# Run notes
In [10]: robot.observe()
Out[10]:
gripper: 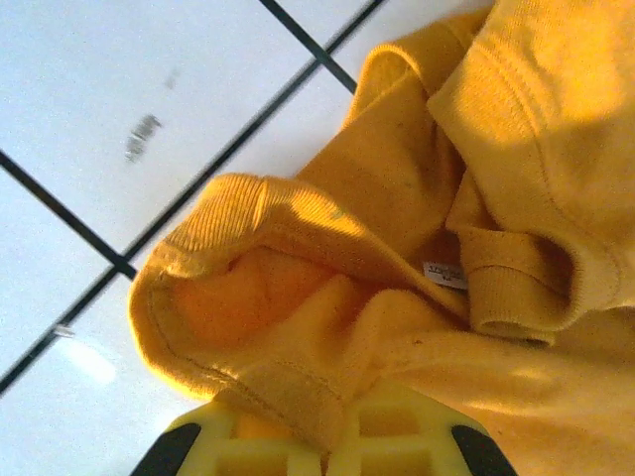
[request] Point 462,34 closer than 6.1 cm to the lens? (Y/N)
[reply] N
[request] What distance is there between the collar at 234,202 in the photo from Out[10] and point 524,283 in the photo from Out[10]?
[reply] 8.3 cm
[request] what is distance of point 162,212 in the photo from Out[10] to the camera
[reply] 13.3 cm
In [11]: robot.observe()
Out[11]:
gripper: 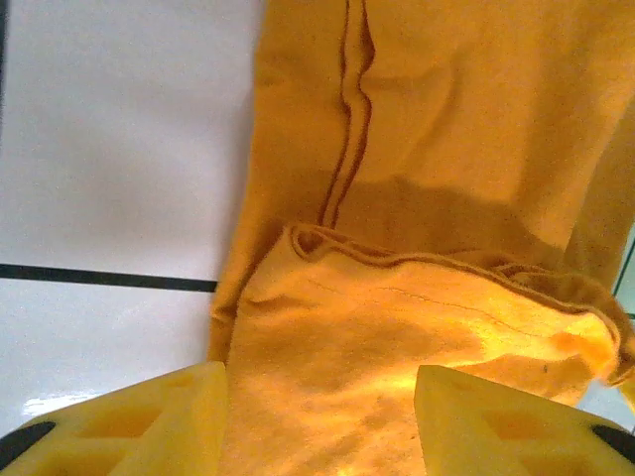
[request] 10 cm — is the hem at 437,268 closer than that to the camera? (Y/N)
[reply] N
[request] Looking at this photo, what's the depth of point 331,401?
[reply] 14.5 cm
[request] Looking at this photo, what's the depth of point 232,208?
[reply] 12.3 cm
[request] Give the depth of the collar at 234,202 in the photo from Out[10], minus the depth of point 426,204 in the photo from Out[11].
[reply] -5.5 cm
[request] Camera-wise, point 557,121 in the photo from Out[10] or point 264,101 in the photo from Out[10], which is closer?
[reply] point 557,121 in the photo from Out[10]
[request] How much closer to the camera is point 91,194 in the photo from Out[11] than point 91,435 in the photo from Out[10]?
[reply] 2.5 cm
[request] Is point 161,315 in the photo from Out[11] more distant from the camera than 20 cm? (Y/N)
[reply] N
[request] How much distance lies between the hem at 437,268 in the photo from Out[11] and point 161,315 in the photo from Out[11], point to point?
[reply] 8.8 cm
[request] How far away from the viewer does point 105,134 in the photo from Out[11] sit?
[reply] 10.4 cm
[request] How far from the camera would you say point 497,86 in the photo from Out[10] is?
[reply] 11.8 cm
